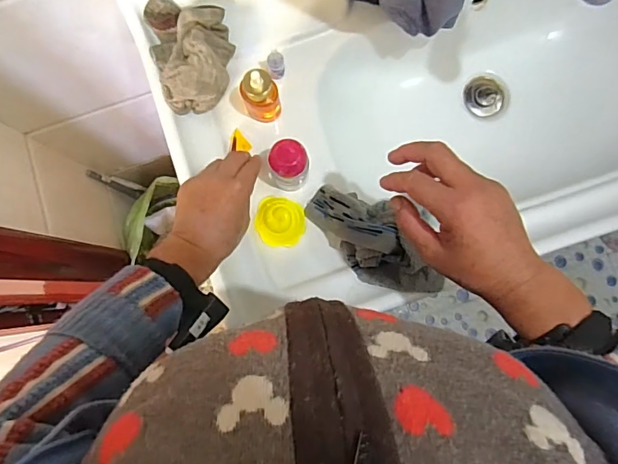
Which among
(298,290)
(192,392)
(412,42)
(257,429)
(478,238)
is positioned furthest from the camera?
(412,42)

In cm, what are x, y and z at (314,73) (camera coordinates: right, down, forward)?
(0.7, -21.0, 61.9)

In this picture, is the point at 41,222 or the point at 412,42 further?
the point at 41,222

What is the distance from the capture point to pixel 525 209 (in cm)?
59.3

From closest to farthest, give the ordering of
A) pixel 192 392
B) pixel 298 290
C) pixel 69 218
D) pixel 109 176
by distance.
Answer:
pixel 192 392, pixel 298 290, pixel 69 218, pixel 109 176

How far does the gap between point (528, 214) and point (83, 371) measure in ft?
1.704

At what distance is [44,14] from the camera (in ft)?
1.933

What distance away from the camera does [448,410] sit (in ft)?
0.653

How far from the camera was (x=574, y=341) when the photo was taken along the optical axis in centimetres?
33.5

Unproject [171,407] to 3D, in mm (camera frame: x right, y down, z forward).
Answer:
(-60, 77, 205)

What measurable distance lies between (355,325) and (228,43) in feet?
1.547

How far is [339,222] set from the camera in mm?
555

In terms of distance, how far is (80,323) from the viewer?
0.376 m

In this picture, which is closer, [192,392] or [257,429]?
[257,429]

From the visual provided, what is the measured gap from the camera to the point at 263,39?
620 mm

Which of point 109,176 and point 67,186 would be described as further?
point 109,176

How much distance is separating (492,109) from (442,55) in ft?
0.395

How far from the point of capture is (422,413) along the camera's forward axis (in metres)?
0.192

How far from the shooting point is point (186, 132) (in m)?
0.589

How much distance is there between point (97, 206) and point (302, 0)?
0.656 m

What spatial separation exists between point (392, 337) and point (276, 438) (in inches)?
3.57

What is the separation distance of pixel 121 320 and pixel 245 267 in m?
0.207

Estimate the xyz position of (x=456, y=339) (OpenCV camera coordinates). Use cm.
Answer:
(8.0, 5.9, 25.6)
